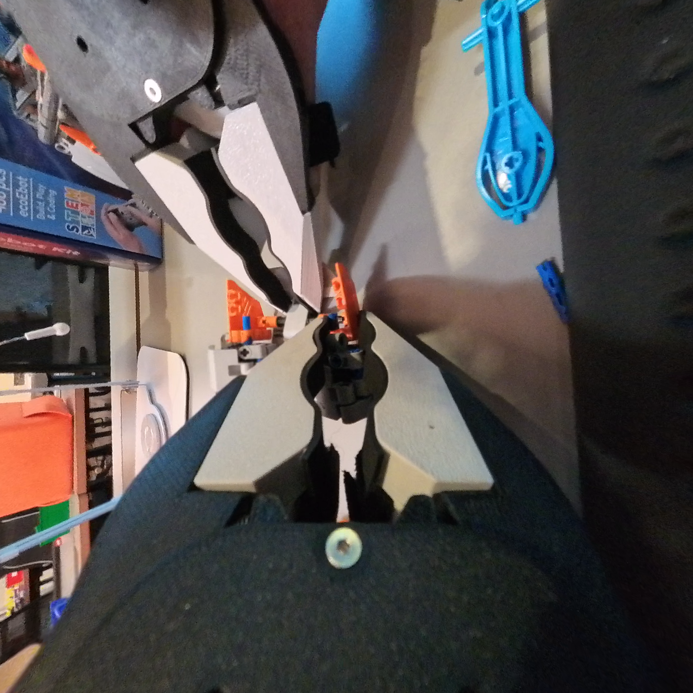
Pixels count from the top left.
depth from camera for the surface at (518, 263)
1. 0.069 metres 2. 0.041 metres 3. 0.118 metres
3
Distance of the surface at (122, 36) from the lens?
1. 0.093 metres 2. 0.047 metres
1
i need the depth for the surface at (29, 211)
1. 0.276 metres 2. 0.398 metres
1
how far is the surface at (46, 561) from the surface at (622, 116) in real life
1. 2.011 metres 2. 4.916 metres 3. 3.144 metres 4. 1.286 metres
3
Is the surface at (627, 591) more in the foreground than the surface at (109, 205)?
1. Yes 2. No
1
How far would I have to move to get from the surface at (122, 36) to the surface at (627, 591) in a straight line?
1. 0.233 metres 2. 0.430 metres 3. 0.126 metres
1
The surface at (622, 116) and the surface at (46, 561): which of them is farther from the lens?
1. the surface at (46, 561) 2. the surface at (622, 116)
1
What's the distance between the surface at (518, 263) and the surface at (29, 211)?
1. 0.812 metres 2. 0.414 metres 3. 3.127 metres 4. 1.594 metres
2
